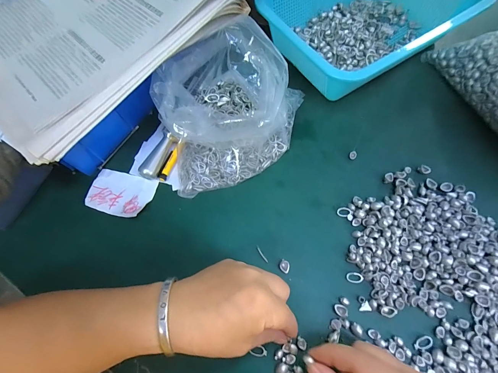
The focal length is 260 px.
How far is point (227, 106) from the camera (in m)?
0.27
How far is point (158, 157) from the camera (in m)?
0.31
